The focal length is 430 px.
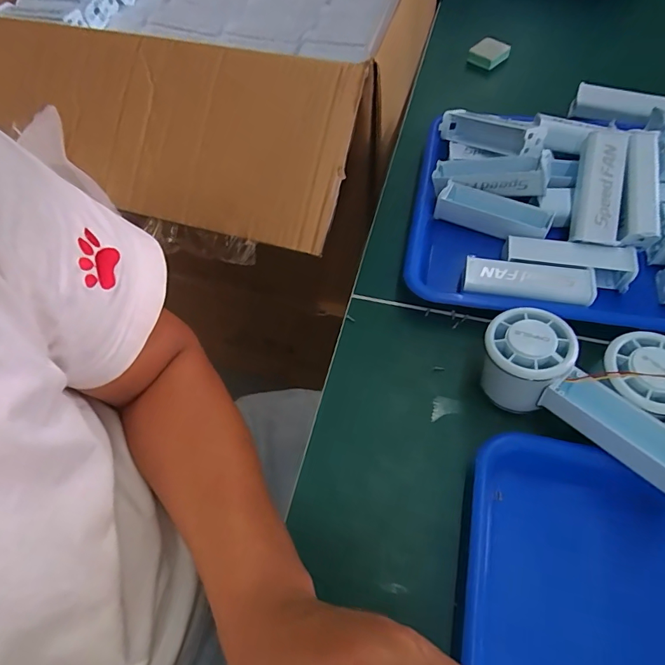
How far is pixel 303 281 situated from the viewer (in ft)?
2.502

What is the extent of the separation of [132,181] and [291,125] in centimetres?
17.0

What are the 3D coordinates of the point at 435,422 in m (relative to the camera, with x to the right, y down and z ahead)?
(0.078, 0.069, 0.329)

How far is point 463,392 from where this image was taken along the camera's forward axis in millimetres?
336

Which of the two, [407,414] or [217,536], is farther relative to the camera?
[407,414]

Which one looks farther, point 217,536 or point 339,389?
point 339,389

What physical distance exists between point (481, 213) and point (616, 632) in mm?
328

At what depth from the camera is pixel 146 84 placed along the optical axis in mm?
415

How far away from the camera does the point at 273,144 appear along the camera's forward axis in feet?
1.375

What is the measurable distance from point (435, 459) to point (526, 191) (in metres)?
0.254

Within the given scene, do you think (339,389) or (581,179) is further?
(581,179)

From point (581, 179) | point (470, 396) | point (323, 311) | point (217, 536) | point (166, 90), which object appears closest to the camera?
point (217, 536)

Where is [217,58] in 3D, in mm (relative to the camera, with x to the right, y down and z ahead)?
(-112, -265, 417)

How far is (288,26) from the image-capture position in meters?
0.534

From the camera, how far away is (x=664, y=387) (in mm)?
268

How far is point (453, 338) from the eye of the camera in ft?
1.191

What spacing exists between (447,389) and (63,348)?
26.4 cm

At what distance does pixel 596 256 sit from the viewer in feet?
1.188

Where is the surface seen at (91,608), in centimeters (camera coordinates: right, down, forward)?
(-12.8, 14.7, 22.9)

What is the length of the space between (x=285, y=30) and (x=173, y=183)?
0.885 ft

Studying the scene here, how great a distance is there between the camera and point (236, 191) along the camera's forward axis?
1.389 feet

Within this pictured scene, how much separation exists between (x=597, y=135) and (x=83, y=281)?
0.417 m

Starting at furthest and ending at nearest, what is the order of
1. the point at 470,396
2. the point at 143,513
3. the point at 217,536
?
the point at 470,396 → the point at 143,513 → the point at 217,536
